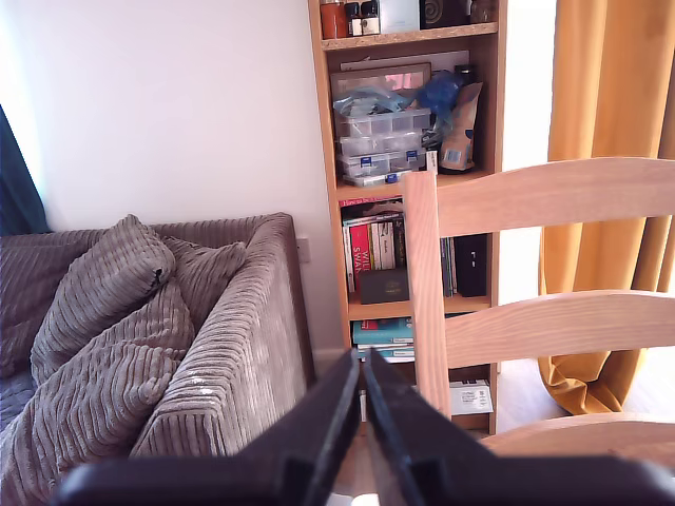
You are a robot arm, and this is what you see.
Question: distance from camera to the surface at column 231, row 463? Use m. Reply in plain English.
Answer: The surface at column 231, row 463 has a depth from the camera of 0.058 metres.

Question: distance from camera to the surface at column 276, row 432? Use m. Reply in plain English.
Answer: The surface at column 276, row 432 has a depth from the camera of 0.087 metres.

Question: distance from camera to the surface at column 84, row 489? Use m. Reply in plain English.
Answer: The surface at column 84, row 489 has a depth from the camera of 0.055 metres.

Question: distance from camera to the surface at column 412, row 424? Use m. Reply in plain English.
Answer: The surface at column 412, row 424 has a depth from the camera of 0.088 metres.

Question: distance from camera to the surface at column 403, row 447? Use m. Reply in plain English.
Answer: The surface at column 403, row 447 has a depth from the camera of 0.081 metres.

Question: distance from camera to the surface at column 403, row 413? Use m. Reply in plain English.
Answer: The surface at column 403, row 413 has a depth from the camera of 0.092 metres.

